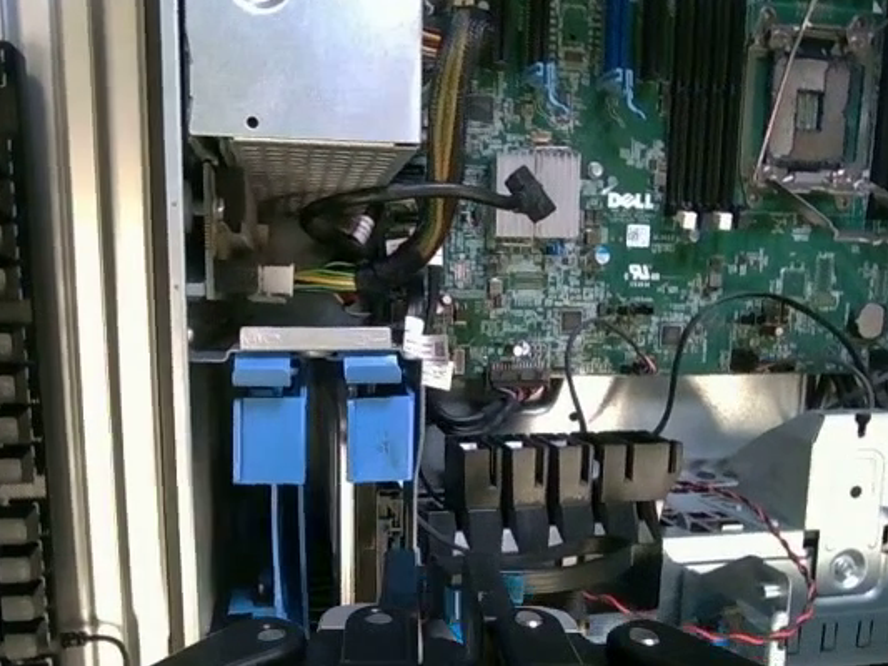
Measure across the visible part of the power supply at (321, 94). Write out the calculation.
Actual size ≈ 6.1 cm
Opposite edges: (189, 94), (420, 94)
Size in pixels = 420 - 189 = 231 px
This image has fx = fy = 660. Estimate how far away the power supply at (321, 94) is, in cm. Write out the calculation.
Distance from the camera = focal length * actual size / size in pixels = 660 * 6.1 / 231 = 17.4 cm
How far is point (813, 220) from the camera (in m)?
0.32
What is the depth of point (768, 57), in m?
0.34
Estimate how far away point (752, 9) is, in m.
0.34
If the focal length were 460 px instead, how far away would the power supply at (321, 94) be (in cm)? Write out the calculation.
Distance from the camera = focal length * actual size / size in pixels = 460 * 6.1 / 231 = 12.1 cm
